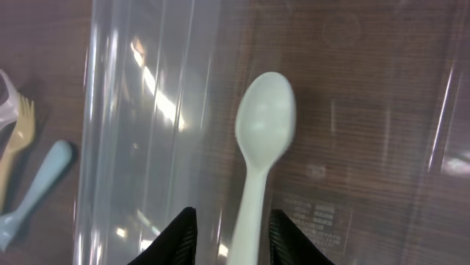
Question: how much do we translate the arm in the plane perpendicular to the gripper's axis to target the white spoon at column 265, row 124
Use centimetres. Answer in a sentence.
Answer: 1.9cm right and 1.6cm up should do it.

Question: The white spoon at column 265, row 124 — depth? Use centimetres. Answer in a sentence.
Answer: The white spoon at column 265, row 124 sits about 14.1cm away.

